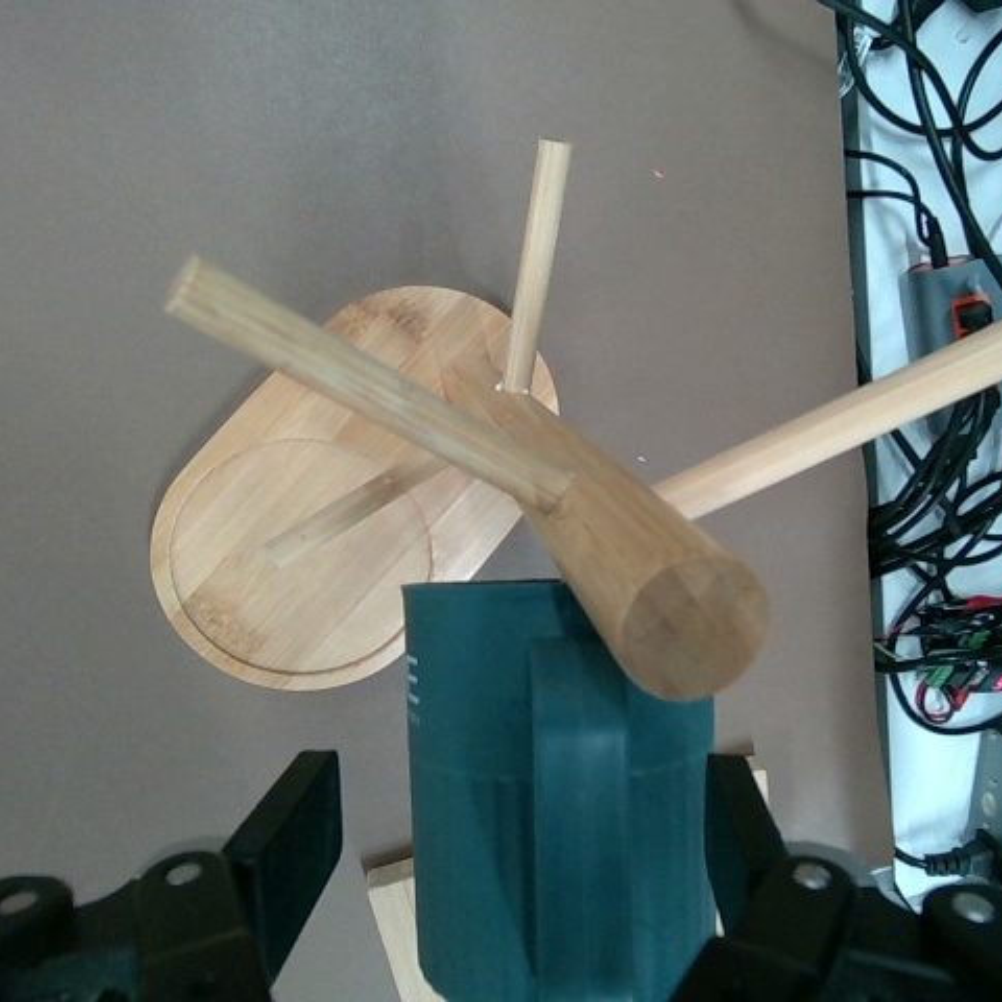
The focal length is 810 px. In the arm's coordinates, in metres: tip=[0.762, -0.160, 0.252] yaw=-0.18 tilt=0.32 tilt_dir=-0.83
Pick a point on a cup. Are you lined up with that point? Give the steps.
Cup: pixel (556, 833)
Spot straight below the gripper: (521, 816)
Offset right in the picture ≈ 0.004 m
Offset up in the picture ≈ 0.008 m, after correcting for the viewing angle (in raw pixels, the point is below the landing spot)
Picture right, in the arm's axes = (cos(yaw), sin(yaw)) = (cos(-0.18), sin(-0.18)) = (0.984, -0.179)
Picture up, in the arm's axes = (-sin(yaw), cos(yaw)) = (0.179, 0.984)
Move = offset right × picture right + offset up × picture up = 0.004 × (0.984, -0.179) + 0.008 × (0.179, 0.984) = (0.005, 0.007) m
Goal = tip + move = (0.762, -0.160) + (0.005, 0.007) = (0.767, -0.153) m
Distance to move = √(0.005² + 0.007²) = 0.009 m
Lined up (within 0.02 m)? 0.009 < 0.02, so yes
